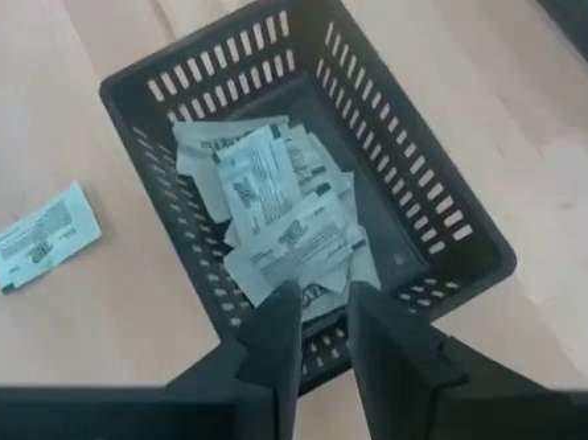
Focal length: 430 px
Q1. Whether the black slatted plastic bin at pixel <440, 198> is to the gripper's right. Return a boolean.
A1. True

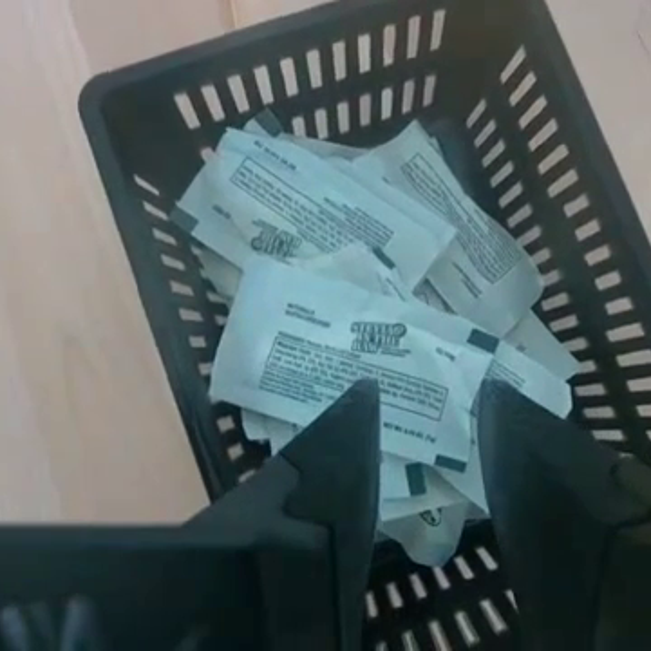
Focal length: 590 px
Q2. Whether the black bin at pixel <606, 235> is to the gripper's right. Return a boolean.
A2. True

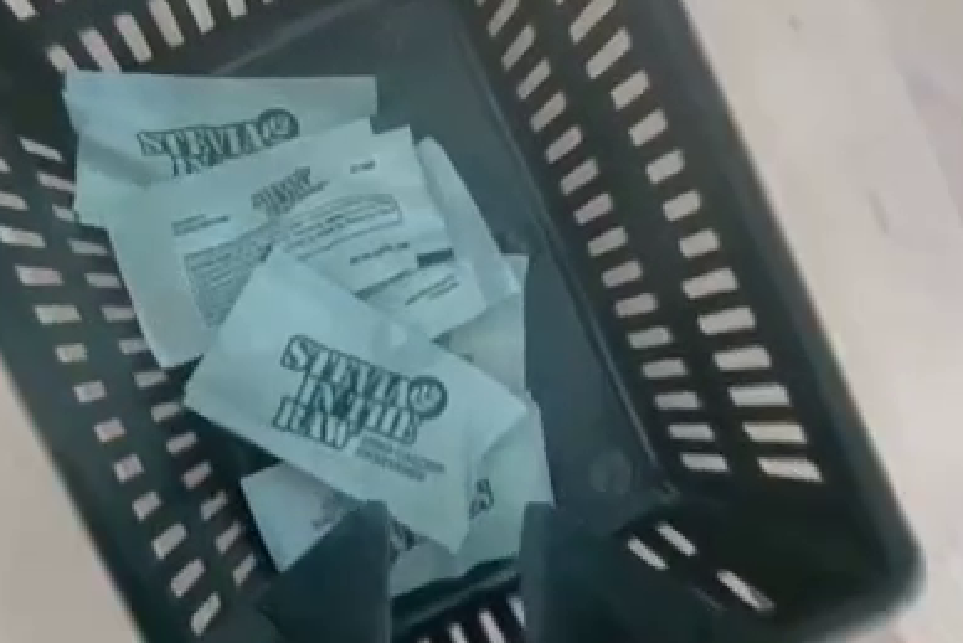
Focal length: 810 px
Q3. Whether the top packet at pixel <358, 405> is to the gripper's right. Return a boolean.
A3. False

